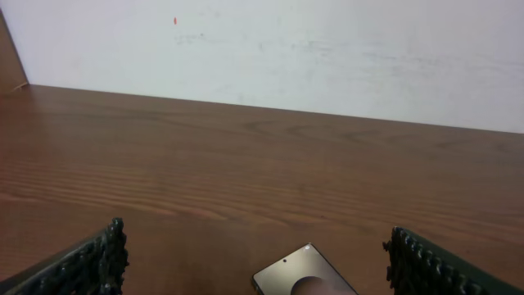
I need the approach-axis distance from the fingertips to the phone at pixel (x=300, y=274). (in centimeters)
Around 10.5 cm to go.
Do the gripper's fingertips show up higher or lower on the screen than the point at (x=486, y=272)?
In the shot, the gripper's fingertips appear higher than the point at (x=486, y=272).
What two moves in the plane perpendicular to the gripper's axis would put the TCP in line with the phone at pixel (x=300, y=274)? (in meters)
It's 0.036 m to the right and 0.150 m down.
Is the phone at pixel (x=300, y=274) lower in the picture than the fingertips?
Yes.
